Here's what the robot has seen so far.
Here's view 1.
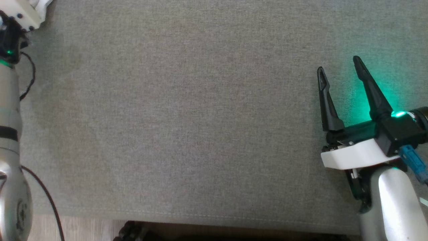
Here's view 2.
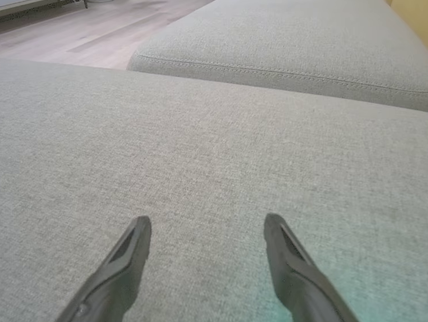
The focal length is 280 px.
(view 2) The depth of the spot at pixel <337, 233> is 13 centimeters.
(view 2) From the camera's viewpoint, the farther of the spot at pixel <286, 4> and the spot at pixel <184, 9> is the spot at pixel <184, 9>.
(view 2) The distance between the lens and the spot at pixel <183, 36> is 54 centimeters.
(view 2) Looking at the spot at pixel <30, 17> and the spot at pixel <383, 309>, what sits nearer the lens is the spot at pixel <383, 309>.
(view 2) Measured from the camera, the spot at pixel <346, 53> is 47 centimeters away.
